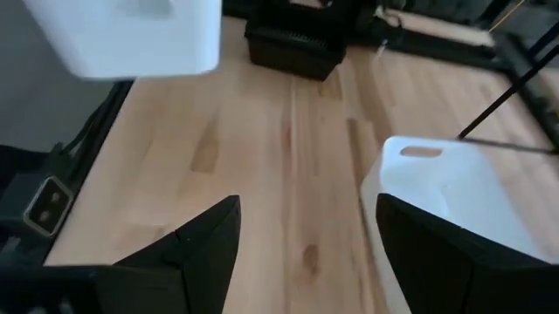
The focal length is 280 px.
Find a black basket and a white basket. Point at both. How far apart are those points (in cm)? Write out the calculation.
Black basket: at (286, 40), depth ~ 42.7 cm
White basket: at (445, 181), depth ~ 38.4 cm
Offset in the image plane ~ 30.2 cm
Depth offset = 42.7 - 38.4 = 4.3 cm
Straight-line distance = sqrt(offset in the image plane**2 + depth offset**2) = sqrt(30.2**2 + 4.3**2) = 30.5 cm
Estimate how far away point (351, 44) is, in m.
0.57
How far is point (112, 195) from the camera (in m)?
0.30
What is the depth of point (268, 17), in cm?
50.6
